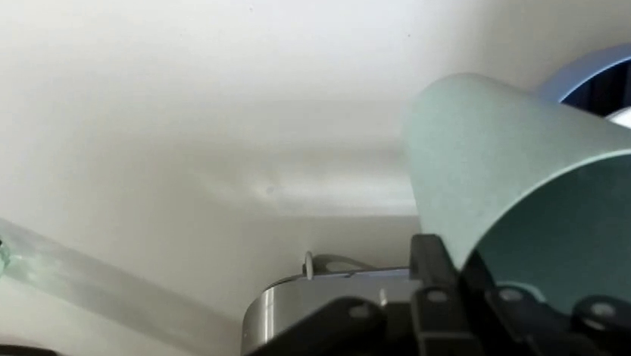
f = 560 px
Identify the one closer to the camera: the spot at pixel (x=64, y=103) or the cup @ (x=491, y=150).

The cup @ (x=491, y=150).

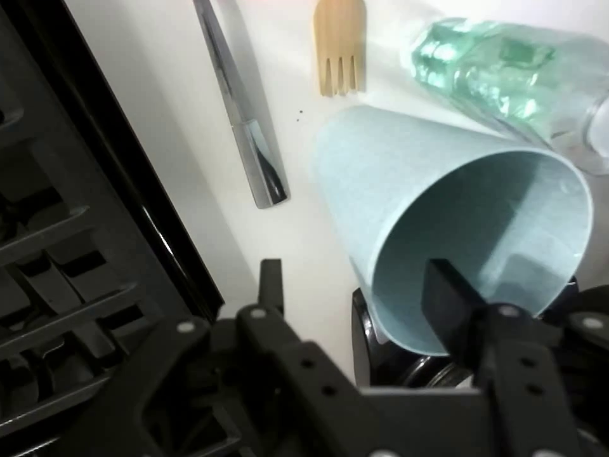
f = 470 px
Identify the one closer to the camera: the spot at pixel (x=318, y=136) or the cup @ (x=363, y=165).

The cup @ (x=363, y=165).

